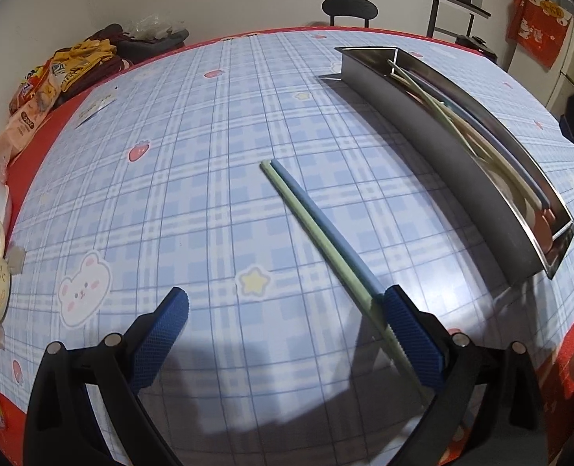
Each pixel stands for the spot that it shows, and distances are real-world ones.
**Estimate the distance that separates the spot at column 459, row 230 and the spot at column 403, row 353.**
Straight-line distance, the spot at column 459, row 230 to the spot at column 403, row 353: 0.093 m.

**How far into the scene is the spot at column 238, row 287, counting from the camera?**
The z-distance from the camera to the spot at column 238, row 287 is 0.129 m.

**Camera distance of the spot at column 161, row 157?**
Relative to the camera, the spot at column 161, row 157 sits at a depth of 0.186 m.

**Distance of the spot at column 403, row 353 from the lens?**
The spot at column 403, row 353 sits 0.105 m from the camera.

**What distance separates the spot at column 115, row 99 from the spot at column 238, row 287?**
Measured in 3D, the distance from the spot at column 115, row 99 to the spot at column 238, row 287 is 0.378 m.

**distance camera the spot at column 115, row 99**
The spot at column 115, row 99 lies at roughly 0.274 m from the camera.

